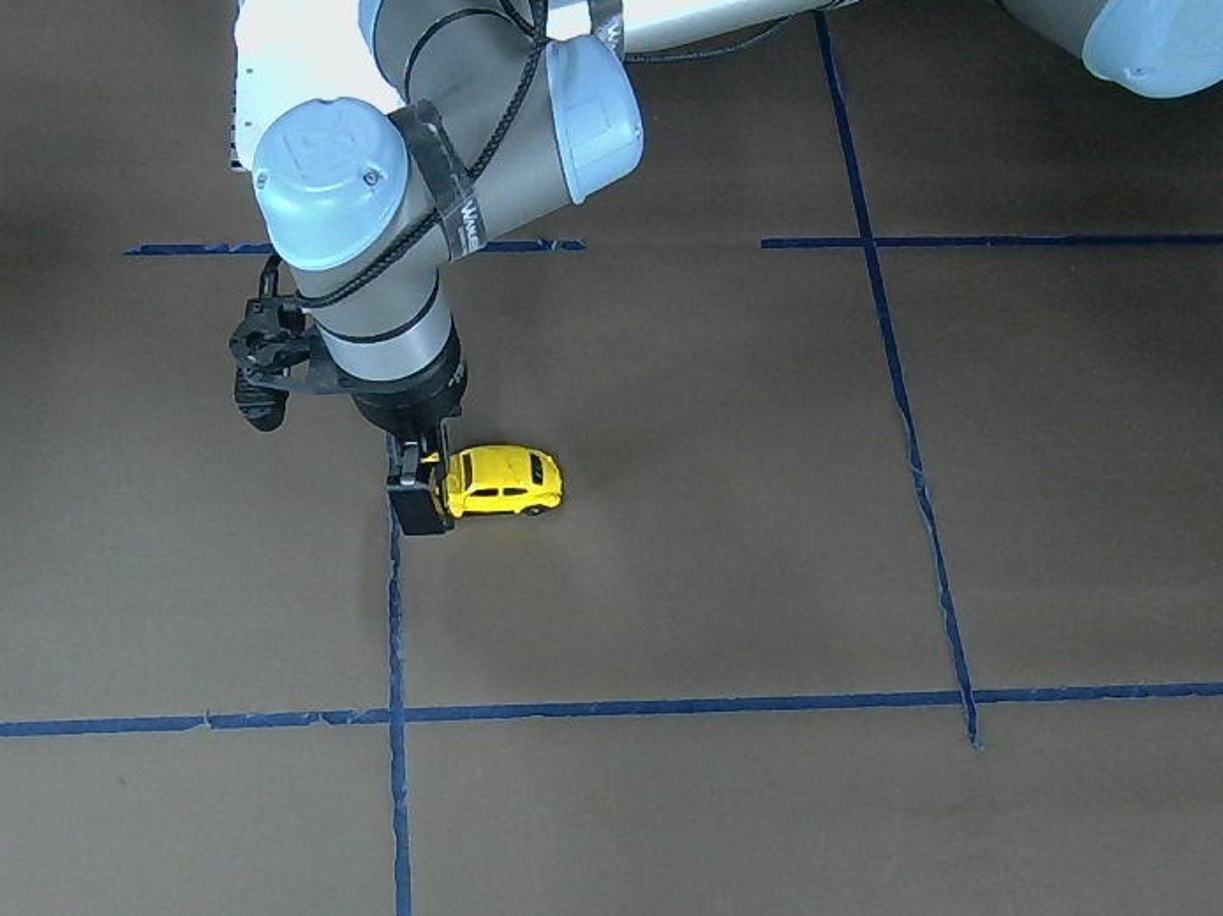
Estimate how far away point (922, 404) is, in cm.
95.9
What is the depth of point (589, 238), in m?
1.01
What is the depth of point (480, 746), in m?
0.83
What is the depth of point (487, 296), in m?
0.97
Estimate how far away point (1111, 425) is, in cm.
95.8
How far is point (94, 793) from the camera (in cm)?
80.6
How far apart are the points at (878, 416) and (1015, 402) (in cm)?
11.4
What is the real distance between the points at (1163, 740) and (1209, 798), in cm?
4.7
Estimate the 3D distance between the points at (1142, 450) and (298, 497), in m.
0.66
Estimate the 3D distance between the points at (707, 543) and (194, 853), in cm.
42.1
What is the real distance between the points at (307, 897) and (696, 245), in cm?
60.4
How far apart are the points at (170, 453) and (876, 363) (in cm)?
55.7
